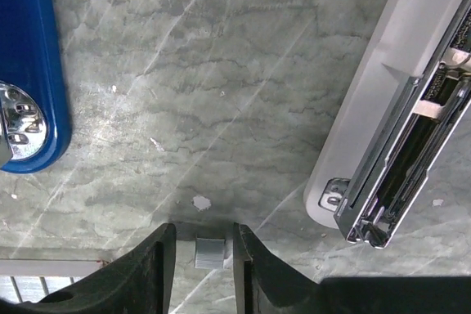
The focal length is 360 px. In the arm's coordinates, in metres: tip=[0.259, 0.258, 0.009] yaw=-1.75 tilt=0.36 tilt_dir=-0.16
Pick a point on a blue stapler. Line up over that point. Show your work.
Blue stapler: at (24, 74)
Going straight down, the gripper lands at: (204, 227)
Offset right in the image ≈ -0.055 m
Offset up in the image ≈ 0.066 m
Image right, in the arm's axes = (cos(yaw), sin(yaw)) = (cos(-1.75), sin(-1.75)) = (-0.178, -0.984)
Image up, in the arm's axes = (-sin(yaw), cos(yaw)) = (0.984, -0.178)
Move = offset right * image right + offset up * image up = -0.055 * (-0.178, -0.984) + 0.066 * (0.984, -0.178) = (0.075, 0.042) m
Goal = tip + move = (0.259, 0.258) + (0.075, 0.042) = (0.334, 0.300) m
Distance to move = sqrt(0.075^2 + 0.042^2) = 0.086 m
Lined up to begin with (within 0.02 m)? 0.086 >= 0.02, so no
